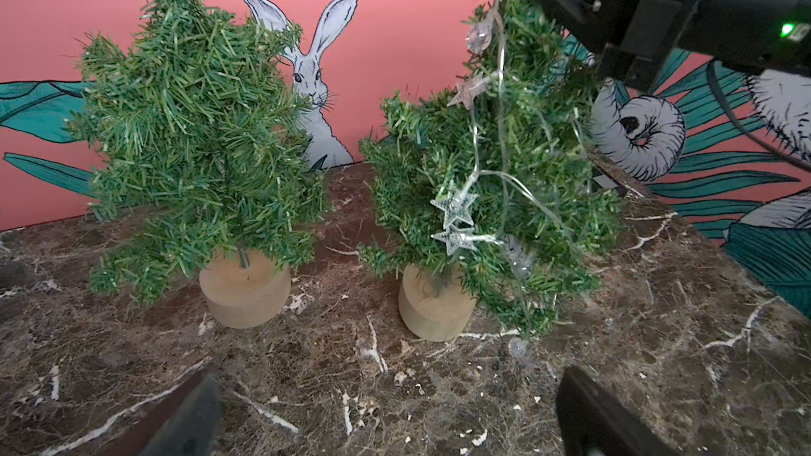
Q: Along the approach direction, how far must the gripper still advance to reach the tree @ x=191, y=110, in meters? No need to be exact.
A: Roughly 0.19 m ahead of the tips.
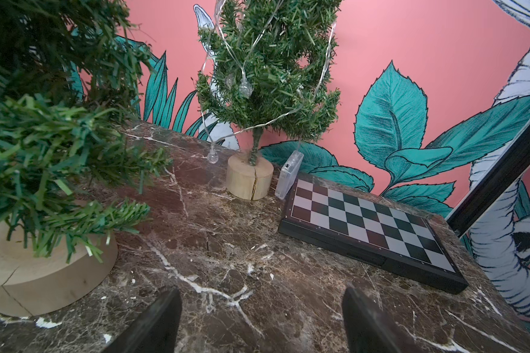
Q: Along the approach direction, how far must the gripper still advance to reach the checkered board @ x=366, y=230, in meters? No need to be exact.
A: Roughly 0.21 m ahead of the tips.
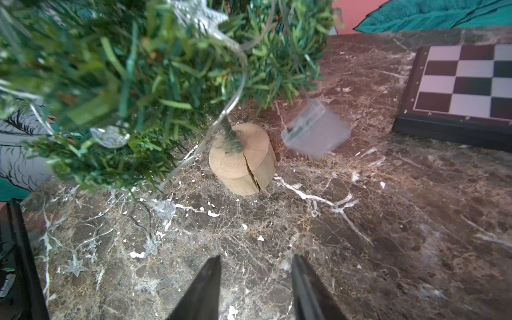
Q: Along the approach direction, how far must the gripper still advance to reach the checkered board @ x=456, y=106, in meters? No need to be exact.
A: Roughly 0.16 m ahead of the tips.
